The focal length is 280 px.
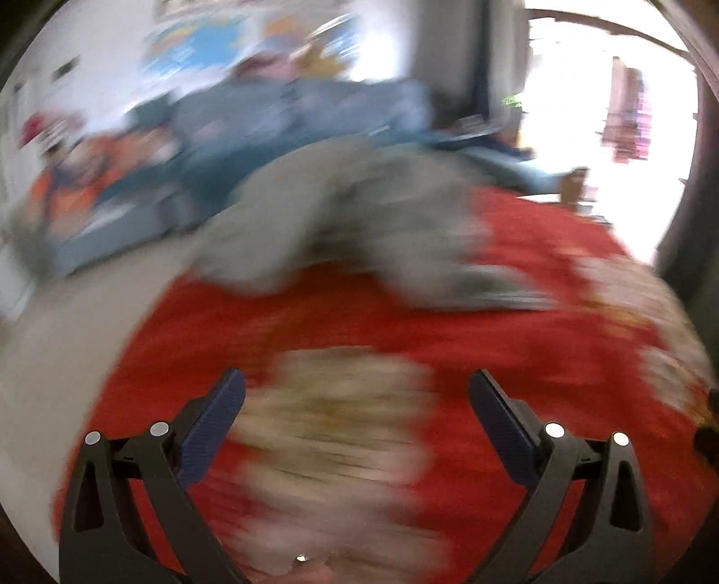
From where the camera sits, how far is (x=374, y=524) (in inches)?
4.22

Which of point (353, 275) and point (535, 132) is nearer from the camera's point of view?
point (353, 275)

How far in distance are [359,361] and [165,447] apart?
0.152m

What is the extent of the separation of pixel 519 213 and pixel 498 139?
1986 mm

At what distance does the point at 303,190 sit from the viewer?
0.792ft

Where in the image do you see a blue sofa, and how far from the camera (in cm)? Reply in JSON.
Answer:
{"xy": [279, 126], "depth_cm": 187.5}

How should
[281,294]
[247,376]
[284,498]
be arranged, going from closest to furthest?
[284,498] → [247,376] → [281,294]

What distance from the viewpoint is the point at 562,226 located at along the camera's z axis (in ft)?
1.398

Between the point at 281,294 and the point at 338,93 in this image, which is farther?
the point at 338,93

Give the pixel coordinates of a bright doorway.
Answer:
[598,112]

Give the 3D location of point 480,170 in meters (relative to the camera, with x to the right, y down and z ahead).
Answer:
(0.813, -0.835, 1.589)

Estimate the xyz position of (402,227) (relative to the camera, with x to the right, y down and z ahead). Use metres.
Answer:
(0.042, -0.065, 0.256)

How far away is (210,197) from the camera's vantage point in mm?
1564

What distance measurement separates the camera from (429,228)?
0.252 metres

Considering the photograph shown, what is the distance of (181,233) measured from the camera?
63.77 inches

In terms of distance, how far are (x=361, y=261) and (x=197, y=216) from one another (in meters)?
1.810

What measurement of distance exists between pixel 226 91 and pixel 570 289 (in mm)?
2470

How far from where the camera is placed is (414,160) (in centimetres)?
29.2

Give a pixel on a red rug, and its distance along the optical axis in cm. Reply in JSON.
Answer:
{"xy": [517, 324], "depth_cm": 22.1}

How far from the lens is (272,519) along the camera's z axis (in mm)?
105
